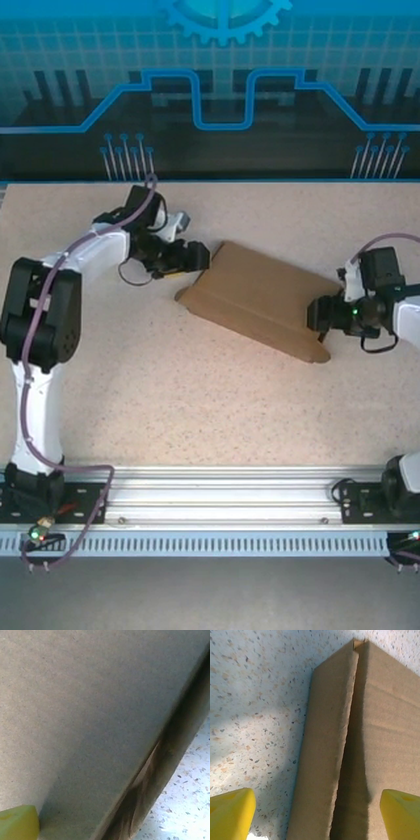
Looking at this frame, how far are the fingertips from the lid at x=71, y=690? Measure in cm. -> 5.7
